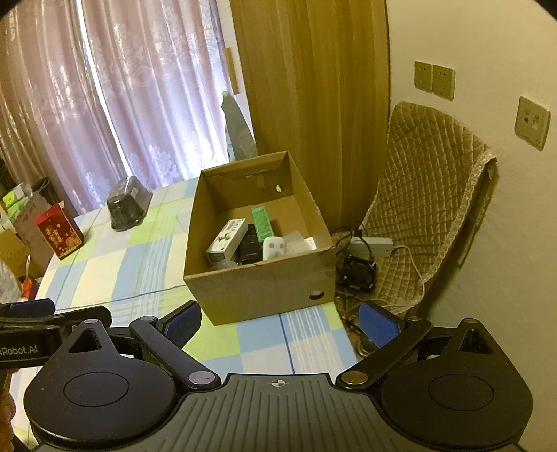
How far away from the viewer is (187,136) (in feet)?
4.90

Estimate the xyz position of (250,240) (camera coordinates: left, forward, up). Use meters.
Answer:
(0.056, 0.517, 0.001)

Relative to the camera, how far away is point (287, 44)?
605 millimetres

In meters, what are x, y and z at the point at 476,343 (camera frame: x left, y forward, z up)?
(-0.070, 0.067, -0.037)

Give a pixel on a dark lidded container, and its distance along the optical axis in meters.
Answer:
(127, 203), 0.657 meters

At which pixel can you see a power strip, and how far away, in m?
(371, 245), 0.861 m

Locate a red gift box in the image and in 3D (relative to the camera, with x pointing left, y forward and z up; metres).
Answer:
[59,231], at (0.655, 0.575, 0.027)

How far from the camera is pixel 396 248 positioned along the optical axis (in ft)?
2.80

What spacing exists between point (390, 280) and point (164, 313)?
0.70 meters

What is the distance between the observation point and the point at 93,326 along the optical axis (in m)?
0.07

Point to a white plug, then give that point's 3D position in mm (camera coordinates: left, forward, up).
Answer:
[274, 247], at (7, 426, -11)

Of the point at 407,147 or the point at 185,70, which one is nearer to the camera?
the point at 407,147

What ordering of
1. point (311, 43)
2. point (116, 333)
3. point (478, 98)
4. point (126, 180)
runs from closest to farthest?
point (116, 333) → point (478, 98) → point (311, 43) → point (126, 180)

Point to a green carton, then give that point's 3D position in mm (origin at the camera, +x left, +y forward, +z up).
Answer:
(262, 219), at (33, 523, 42)

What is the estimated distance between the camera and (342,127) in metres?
0.83

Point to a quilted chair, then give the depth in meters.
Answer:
[425, 195], 0.658 meters

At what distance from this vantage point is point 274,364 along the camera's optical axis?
35.6 centimetres

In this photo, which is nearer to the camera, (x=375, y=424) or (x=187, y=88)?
(x=375, y=424)

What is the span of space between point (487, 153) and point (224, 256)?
0.59 meters

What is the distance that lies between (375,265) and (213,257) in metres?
0.58

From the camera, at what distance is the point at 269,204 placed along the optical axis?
649 mm

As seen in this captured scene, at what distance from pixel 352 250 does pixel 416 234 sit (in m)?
0.24

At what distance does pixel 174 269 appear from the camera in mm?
534
